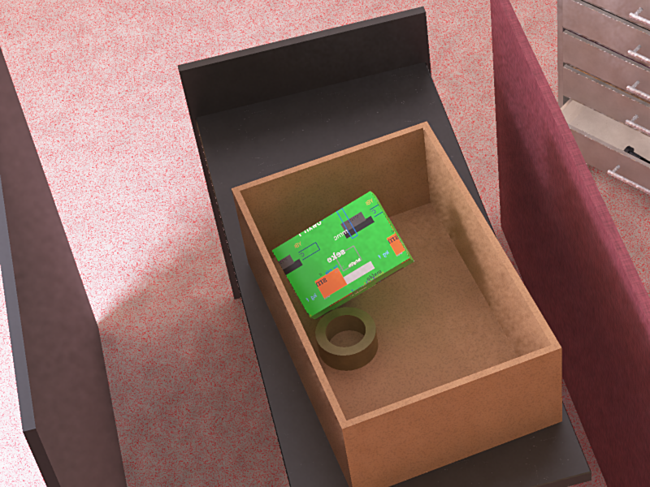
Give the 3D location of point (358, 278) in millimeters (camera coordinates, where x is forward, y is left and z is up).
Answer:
(3095, -62, -65)

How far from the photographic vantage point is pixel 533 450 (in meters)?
2.973

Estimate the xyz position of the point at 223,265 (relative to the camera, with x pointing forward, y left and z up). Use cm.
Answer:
(416.7, 25.4, -5.4)

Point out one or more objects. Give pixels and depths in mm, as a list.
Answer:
- box [343,256]: 3106 mm

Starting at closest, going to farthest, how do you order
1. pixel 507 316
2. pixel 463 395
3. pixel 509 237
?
pixel 463 395 < pixel 507 316 < pixel 509 237

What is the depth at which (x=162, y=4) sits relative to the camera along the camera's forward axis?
4.838 m

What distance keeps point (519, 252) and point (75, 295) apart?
3.469ft

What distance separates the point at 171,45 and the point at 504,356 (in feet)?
6.369

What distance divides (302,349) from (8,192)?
57.7 cm

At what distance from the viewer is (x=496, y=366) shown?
2.831 metres

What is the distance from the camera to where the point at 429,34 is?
4630mm

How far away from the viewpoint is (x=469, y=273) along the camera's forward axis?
10.657ft

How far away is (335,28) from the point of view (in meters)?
3.542

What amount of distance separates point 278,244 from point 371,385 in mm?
378

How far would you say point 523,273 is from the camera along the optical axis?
399.9 cm

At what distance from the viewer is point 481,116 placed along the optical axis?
14.444 ft

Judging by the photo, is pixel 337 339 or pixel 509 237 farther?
pixel 509 237

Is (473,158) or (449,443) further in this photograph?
(473,158)
